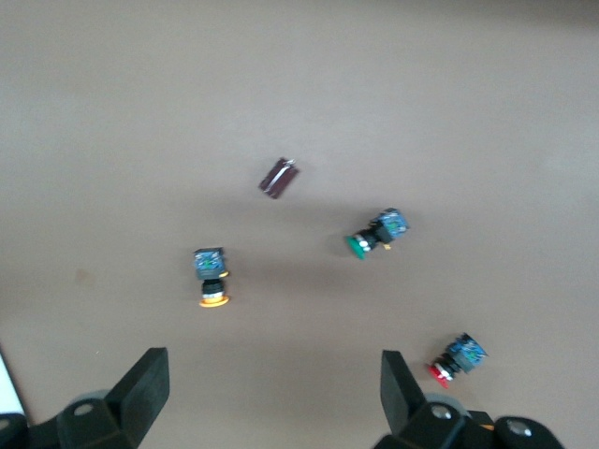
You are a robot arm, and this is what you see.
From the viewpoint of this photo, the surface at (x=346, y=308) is 526 mm away.
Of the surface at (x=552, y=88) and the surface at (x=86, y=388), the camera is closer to the surface at (x=552, y=88).
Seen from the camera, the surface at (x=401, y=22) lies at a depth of 464 mm.
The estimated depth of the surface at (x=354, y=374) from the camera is 543 mm.
